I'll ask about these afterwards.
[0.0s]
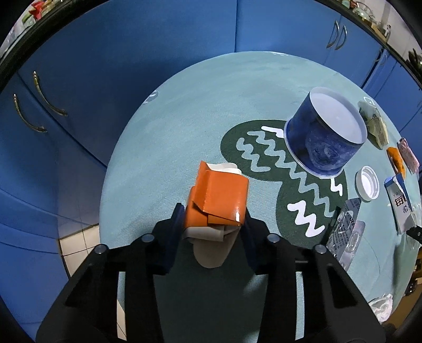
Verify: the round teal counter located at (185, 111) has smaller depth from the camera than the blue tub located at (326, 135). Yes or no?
no
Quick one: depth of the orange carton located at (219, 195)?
~10.0cm
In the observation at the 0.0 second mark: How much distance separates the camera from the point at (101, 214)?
~12.9cm
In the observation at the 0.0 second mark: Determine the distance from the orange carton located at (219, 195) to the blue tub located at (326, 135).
~9.7cm
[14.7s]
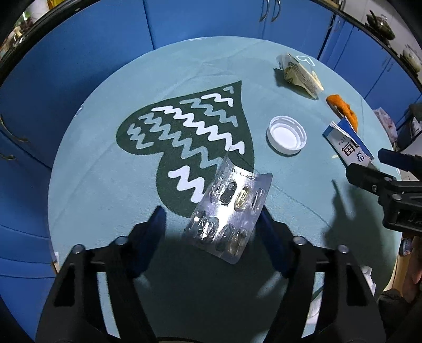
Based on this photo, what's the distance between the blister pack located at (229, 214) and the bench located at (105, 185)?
~11.9cm
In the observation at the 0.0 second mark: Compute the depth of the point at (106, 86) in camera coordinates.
~20.5cm
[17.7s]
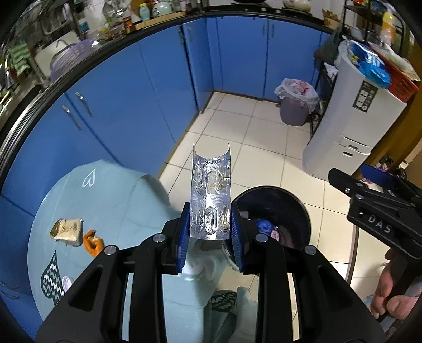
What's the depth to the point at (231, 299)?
~32.0cm
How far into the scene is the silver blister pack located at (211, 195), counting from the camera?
~11.3cm
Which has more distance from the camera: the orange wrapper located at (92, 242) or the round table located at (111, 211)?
the round table
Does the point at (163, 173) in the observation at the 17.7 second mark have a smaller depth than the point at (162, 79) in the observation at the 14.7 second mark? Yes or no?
no
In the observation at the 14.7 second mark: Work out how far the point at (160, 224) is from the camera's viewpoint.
~9.8cm
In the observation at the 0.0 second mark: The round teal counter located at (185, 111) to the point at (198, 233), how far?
~13.6cm
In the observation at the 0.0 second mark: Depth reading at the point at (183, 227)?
~10.1cm
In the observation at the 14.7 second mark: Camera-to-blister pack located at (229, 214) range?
~11.9cm
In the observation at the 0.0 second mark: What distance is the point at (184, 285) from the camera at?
~10.3cm
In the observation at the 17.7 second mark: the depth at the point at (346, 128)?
~52.4cm
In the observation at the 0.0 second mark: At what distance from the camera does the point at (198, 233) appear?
~9.9cm
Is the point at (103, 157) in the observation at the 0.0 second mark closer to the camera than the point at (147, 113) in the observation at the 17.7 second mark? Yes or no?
yes
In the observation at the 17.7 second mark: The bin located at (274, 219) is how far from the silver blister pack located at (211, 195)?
~50.3cm
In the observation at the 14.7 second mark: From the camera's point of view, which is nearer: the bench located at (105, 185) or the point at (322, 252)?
the point at (322, 252)
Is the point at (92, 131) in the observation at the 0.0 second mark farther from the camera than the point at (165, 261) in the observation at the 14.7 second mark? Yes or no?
yes
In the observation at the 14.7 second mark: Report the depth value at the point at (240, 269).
~10.5cm
